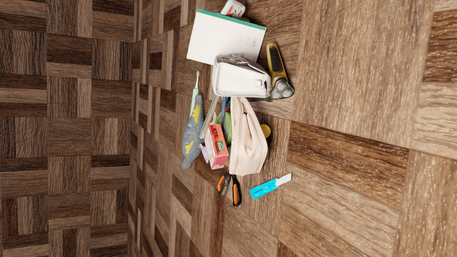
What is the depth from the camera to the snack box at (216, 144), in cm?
103.7
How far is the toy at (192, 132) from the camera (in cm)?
138.0
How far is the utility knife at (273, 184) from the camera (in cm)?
92.1
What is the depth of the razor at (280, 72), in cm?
86.2
